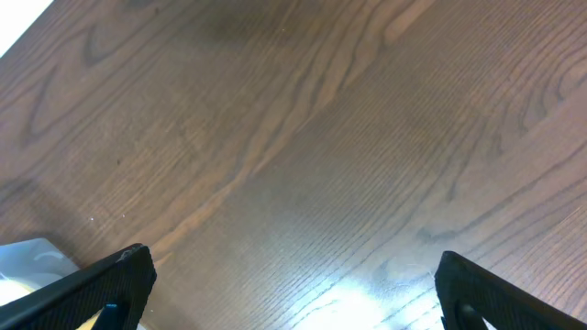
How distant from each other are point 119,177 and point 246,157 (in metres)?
0.167

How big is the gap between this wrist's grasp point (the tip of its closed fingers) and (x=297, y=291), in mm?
289

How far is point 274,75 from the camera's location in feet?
1.181

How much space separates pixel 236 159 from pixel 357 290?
0.213 metres

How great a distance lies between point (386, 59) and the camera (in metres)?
0.348

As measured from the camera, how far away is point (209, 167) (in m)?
0.367

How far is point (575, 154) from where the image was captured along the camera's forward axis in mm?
330

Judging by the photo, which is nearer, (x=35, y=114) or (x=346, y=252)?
(x=346, y=252)

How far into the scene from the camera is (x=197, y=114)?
0.369m

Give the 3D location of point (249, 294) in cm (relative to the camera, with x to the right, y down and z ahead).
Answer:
(-5.0, 16.0, 36.3)

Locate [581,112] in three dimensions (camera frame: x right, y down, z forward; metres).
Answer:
(0.324, -0.058, 0.330)

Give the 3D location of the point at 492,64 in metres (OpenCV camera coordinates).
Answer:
(0.231, -0.114, 0.338)

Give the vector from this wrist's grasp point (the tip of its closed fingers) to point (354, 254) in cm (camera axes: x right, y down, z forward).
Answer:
(7.6, 7.2, 25.7)

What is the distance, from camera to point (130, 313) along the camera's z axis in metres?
0.085

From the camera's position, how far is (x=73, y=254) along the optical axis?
1.261 feet

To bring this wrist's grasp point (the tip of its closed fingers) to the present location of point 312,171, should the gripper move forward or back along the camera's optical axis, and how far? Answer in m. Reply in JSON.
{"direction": "forward", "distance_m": 0.261}

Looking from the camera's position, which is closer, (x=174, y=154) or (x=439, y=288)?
(x=439, y=288)

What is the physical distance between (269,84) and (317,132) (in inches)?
3.26

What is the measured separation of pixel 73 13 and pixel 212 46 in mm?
193

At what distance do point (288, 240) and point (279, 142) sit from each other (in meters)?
0.119

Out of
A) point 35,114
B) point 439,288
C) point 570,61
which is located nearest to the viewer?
point 439,288

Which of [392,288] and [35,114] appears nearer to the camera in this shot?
[392,288]

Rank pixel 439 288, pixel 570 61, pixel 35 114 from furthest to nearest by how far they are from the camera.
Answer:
1. pixel 35 114
2. pixel 570 61
3. pixel 439 288

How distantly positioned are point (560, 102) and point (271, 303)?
0.407 metres

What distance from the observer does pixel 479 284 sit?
7.3cm

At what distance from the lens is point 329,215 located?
13.94 inches

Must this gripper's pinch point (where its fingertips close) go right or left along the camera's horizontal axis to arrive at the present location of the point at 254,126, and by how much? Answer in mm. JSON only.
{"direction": "left", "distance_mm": 44}
